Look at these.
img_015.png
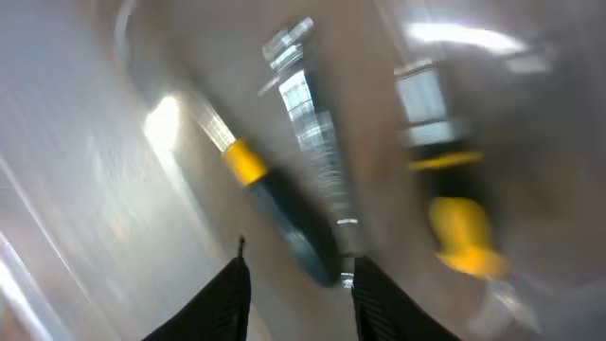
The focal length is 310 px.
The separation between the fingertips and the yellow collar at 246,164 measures 10.0 cm.
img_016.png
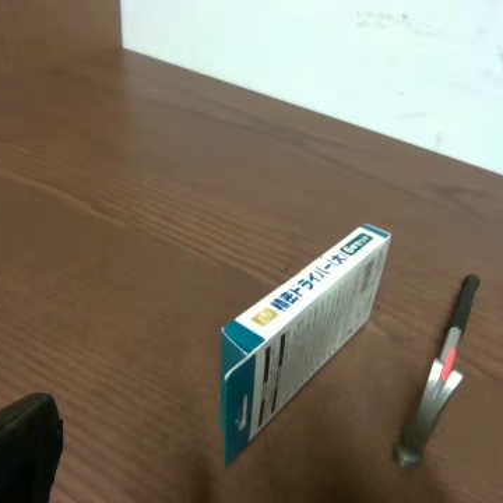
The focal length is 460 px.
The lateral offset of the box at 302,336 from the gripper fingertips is 0.7 cm to the left.
